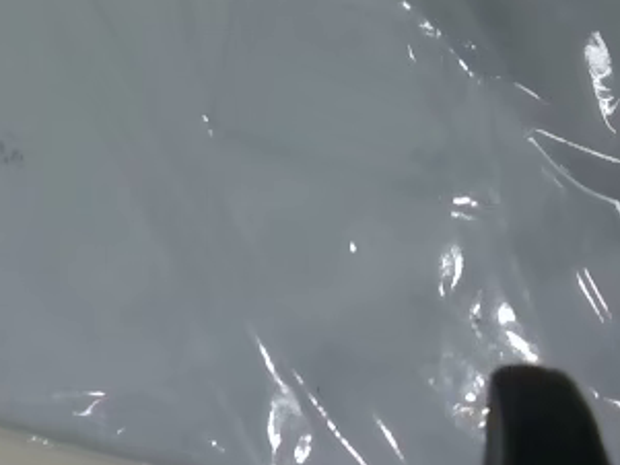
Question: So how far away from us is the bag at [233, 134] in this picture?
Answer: 42.2 centimeters.

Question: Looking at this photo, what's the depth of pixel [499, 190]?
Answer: 43.9 centimeters.

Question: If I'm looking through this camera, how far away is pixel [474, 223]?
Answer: 43.8 centimeters.

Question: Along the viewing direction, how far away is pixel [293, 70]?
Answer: 42.6 centimeters.

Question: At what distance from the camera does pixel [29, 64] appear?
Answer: 40.4 centimeters.

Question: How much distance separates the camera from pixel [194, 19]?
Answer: 41.5 centimeters.

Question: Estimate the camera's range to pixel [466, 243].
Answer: 43.7 centimeters.

